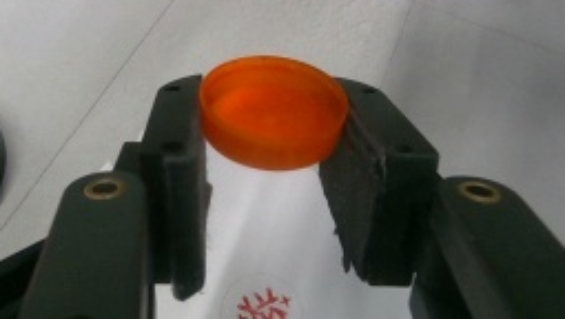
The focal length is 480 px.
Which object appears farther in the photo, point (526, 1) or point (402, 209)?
point (526, 1)

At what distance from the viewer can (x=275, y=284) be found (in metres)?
0.145

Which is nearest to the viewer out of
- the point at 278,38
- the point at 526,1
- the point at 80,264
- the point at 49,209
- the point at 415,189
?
the point at 80,264

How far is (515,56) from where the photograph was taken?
210mm

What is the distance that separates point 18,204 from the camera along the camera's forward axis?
0.476 ft

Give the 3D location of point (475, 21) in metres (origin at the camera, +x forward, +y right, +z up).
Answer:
(0.218, 0.083, 0.060)

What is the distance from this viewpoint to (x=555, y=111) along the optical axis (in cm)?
19.7

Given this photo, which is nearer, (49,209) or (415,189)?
(415,189)

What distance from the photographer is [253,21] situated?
201 millimetres

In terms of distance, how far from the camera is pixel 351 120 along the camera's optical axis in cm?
8.6

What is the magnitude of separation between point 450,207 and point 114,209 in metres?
0.050

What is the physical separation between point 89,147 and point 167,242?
0.313 ft

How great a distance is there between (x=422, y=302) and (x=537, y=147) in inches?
5.09

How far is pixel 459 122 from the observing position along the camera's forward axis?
187 mm

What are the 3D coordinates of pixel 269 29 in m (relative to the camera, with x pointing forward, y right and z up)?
(0.199, -0.006, 0.053)

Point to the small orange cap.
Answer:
(273, 109)

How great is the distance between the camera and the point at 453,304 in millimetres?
75
